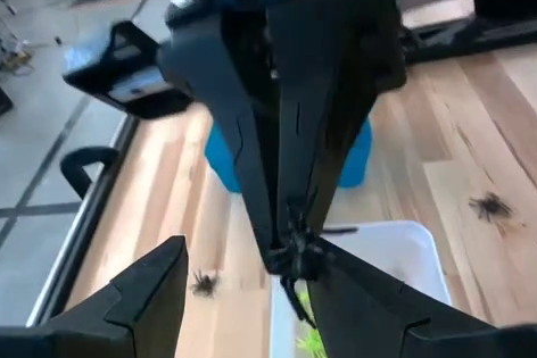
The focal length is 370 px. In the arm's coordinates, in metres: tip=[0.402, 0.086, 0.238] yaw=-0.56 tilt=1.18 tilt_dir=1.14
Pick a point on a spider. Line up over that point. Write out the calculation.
Spider: at (297, 257)
Going straight down, the gripper lands at: (250, 255)
Gap right in the image ≈ 0.015 m
Gap up in the image ≈ -0.006 m
Image right, in the arm's axes = (cos(yaw), sin(yaw)) = (cos(-0.56), sin(-0.56)) = (0.847, -0.531)
Image up, in the arm's axes = (-sin(yaw), cos(yaw)) = (0.531, 0.847)
Move = gap right * image right + gap up * image up = 0.015 * (0.847, -0.531) + (-0.006) * (0.531, 0.847) = (0.010, -0.013) m
Goal = tip + move = (0.402, 0.086) + (0.010, -0.013) = (0.412, 0.073) m
Distance to move = sqrt(0.010^2 + (-0.013)^2) = 0.016 m
Lined up before moving (within 0.02 m)? 0.016 < 0.02, so yes
